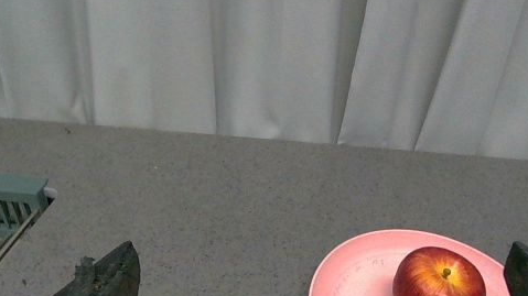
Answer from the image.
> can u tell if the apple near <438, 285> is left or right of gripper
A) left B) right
B
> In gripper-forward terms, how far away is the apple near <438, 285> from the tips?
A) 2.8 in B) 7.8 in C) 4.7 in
B
